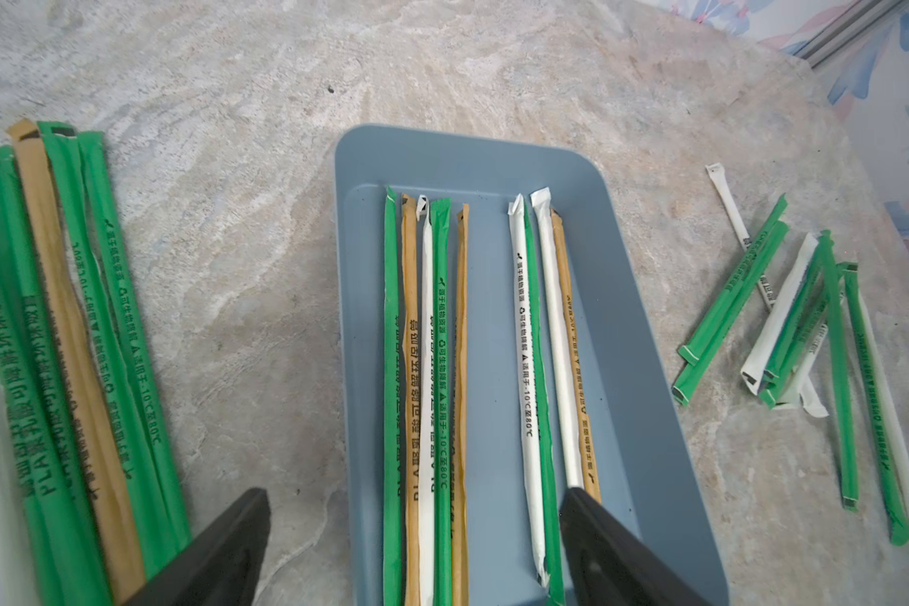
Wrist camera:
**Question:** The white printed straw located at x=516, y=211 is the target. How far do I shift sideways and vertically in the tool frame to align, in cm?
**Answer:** right by 7.1 cm; up by 3.5 cm

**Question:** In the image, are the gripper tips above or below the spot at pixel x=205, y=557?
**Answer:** above

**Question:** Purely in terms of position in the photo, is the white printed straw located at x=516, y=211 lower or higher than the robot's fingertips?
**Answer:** higher

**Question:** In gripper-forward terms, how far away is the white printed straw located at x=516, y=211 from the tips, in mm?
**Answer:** 185 mm

